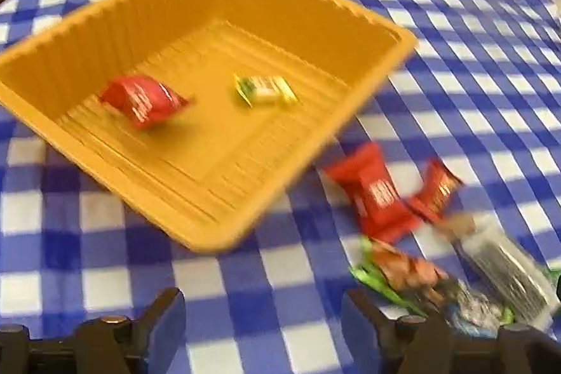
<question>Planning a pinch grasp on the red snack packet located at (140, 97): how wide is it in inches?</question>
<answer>~1.3 in</answer>
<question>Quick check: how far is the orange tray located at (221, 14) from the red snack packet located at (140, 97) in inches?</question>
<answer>~6.6 in</answer>
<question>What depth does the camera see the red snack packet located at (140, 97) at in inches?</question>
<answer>~12.5 in</answer>
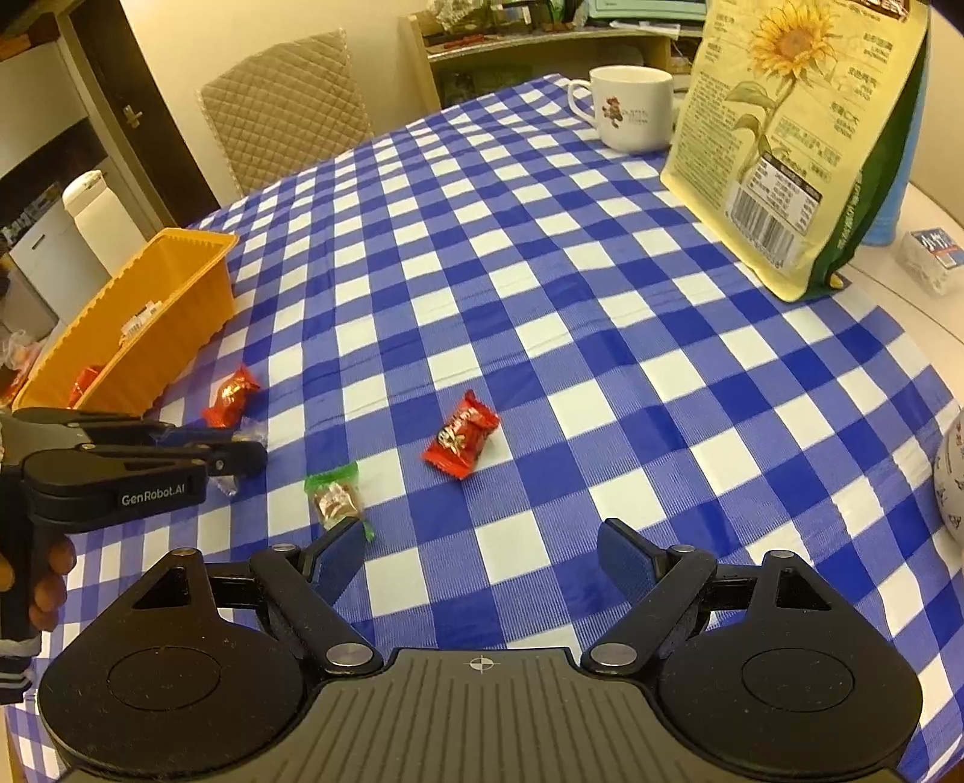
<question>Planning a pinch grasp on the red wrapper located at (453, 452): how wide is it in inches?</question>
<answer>~0.8 in</answer>
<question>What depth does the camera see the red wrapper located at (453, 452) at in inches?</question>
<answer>~8.3 in</answer>
